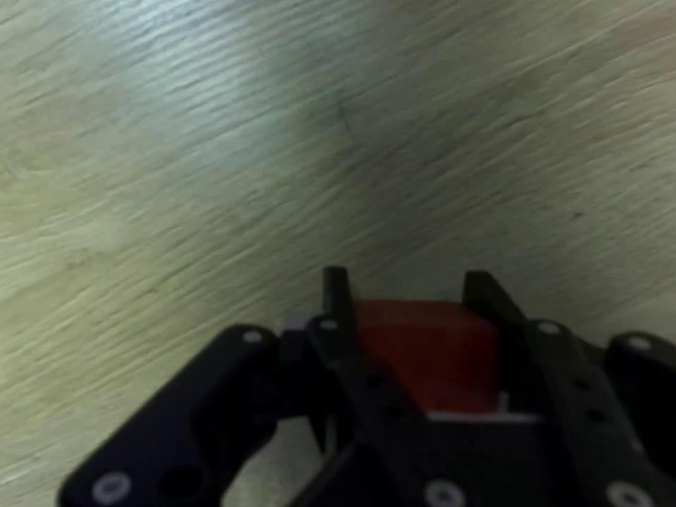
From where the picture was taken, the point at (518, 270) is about 21 cm away.
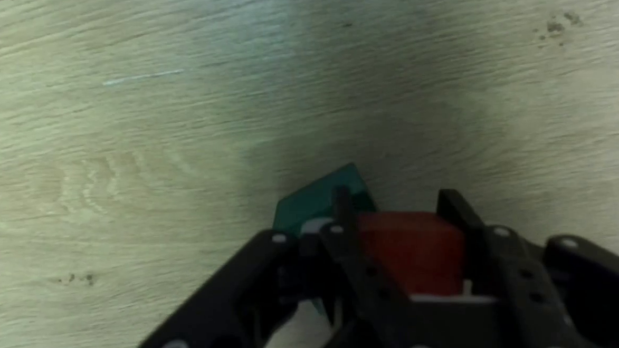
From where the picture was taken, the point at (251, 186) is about 22 cm away.
